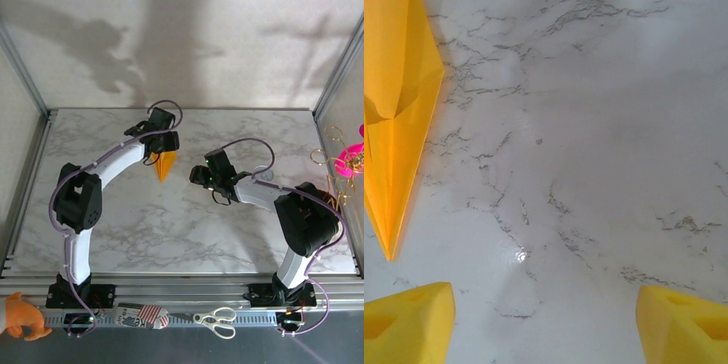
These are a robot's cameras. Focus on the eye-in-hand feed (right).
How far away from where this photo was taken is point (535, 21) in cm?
17.7

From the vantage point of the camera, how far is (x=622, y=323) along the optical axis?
133 mm

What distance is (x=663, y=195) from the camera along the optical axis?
13.3 cm

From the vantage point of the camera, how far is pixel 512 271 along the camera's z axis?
16.2 cm

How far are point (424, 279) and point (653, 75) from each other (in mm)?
178

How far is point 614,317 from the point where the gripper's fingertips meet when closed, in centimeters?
5.8

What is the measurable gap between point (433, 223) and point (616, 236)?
0.119 m

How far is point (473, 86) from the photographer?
0.192m

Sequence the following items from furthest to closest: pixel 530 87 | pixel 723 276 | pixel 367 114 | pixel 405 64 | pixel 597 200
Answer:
pixel 405 64, pixel 367 114, pixel 530 87, pixel 597 200, pixel 723 276

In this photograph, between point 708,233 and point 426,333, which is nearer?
point 426,333

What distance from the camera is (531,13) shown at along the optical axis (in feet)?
0.588

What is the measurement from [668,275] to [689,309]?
0.059 metres

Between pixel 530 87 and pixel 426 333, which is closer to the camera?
pixel 426 333

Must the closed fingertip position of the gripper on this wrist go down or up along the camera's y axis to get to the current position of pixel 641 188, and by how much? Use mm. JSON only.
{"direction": "up", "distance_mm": 33}

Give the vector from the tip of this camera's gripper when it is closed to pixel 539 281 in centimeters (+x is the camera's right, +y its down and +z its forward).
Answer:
(-0.3, 1.5, 6.1)

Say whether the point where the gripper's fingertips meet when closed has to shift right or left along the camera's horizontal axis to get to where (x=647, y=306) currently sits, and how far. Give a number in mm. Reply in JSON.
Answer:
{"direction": "right", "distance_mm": 29}

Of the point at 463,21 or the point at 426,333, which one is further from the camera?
the point at 463,21

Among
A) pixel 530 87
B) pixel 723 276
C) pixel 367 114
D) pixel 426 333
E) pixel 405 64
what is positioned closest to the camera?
pixel 426 333

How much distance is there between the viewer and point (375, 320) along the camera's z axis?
7.1 centimetres

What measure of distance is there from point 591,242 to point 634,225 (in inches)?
0.88

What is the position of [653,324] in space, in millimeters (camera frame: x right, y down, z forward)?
(29, 38, 80)

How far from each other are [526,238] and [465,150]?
0.229ft

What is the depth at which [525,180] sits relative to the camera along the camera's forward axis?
16.6 centimetres

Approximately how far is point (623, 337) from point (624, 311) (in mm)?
12

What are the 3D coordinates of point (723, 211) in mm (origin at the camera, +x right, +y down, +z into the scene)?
(73, 12, 122)

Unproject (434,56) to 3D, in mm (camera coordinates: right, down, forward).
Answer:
(-78, -88, 207)

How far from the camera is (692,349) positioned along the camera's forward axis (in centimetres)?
6.0
